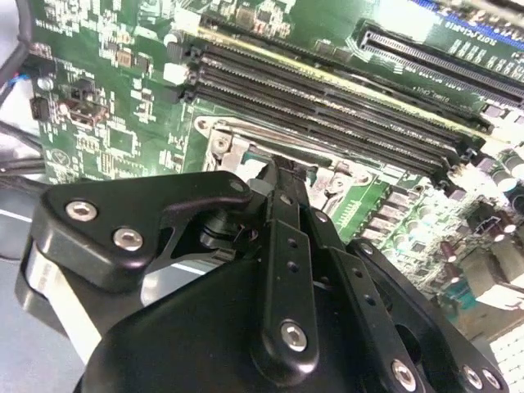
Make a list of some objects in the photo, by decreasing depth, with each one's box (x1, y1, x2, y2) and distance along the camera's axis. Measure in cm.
1. black cable: [0, 175, 49, 196], 24.6 cm
2. black cable: [0, 158, 45, 177], 22.4 cm
3. black cable: [0, 125, 41, 147], 22.1 cm
4. black cable: [0, 120, 43, 154], 21.6 cm
5. green motherboard: [33, 0, 524, 294], 17.8 cm
6. black cable: [0, 0, 34, 86], 14.6 cm

